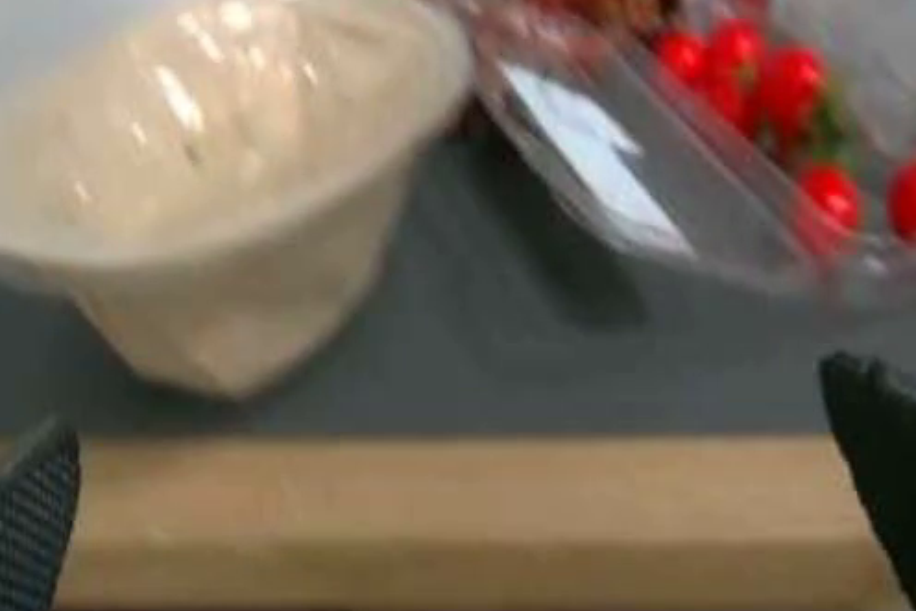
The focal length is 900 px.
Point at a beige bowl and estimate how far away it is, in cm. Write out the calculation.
Pixel: (205, 174)
Endpoints: (85, 54), (381, 253)
Size in pixels = √((381 − 85)² + (253 − 54)²) = 357 px
Real size ≈ 12.1 cm
Depth = focal length × real size ÷ size in pixels = 900 × 12.1 ÷ 357 = 30.5 cm
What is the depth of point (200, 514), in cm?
25.2
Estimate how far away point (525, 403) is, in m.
0.285
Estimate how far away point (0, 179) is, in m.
0.260
